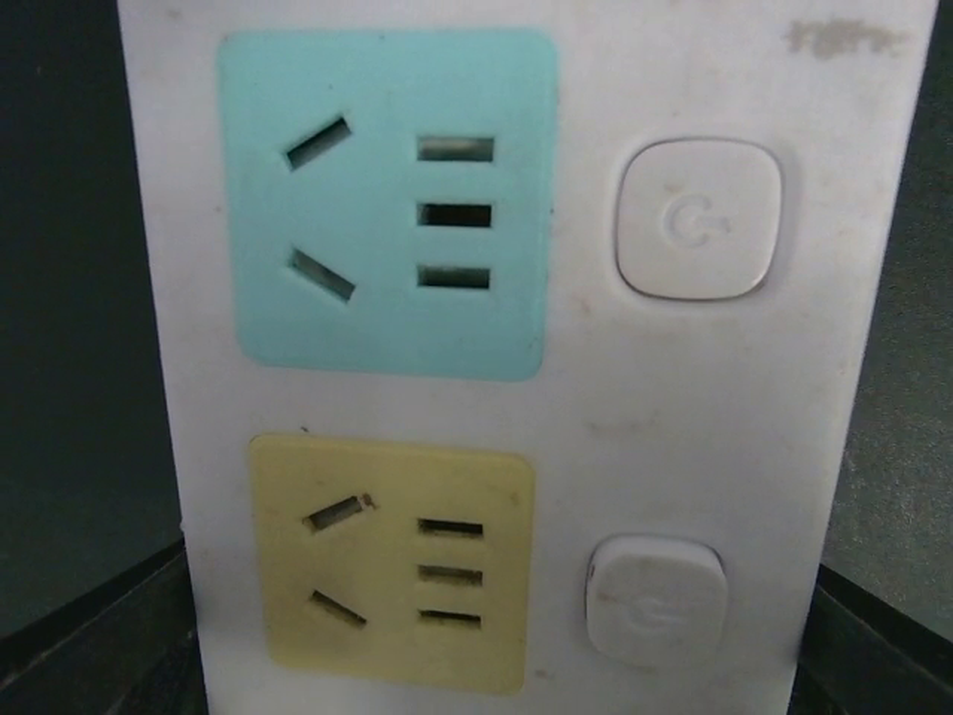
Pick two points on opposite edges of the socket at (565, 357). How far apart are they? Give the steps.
Real size ≈ 8.0 cm
Endpoints: (163, 357), (861, 357)
Size in pixels = 861 - 163 = 698 px
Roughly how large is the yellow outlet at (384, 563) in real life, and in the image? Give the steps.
Real size ≈ 3.5 cm
Endpoints: (260, 554), (529, 574)
Size in pixels = √((529 - 260)² + (574 - 554)²) = 270 px
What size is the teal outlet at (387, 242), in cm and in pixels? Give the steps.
Real size ≈ 3.6 cm
Endpoints: (387, 32), (387, 373)
Size in pixels = 373 - 32 = 341 px
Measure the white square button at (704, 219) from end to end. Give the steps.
Real size ≈ 1.6 cm
Endpoints: (617, 219), (779, 219)
Size in pixels = 779 - 617 = 162 px
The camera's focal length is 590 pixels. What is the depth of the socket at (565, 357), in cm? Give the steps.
Distance from the camera = focal length × real size / size in pixels = 590 × 8.0 / 698 = 6.8 cm
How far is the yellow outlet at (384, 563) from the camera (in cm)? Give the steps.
Distance from the camera = focal length × real size / size in pixels = 590 × 3.5 / 270 = 7.6 cm
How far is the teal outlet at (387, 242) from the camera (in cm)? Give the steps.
Distance from the camera = focal length × real size / size in pixels = 590 × 3.6 / 341 = 6.2 cm
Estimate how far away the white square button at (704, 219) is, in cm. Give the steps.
Distance from the camera = focal length × real size / size in pixels = 590 × 1.6 / 162 = 5.8 cm
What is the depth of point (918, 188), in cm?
8.5
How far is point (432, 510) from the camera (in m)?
0.071
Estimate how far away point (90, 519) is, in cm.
11.8
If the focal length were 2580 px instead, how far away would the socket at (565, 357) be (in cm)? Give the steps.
Distance from the camera = focal length × real size / size in pixels = 2580 × 8.0 / 698 = 29.6 cm
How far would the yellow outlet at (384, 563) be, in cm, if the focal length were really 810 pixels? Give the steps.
Distance from the camera = focal length × real size / size in pixels = 810 × 3.5 / 270 = 10.5 cm
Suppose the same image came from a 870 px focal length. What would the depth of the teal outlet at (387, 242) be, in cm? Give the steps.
Distance from the camera = focal length × real size / size in pixels = 870 × 3.6 / 341 = 9.2 cm
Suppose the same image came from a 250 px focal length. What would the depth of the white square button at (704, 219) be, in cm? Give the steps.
Distance from the camera = focal length × real size / size in pixels = 250 × 1.6 / 162 = 2.5 cm
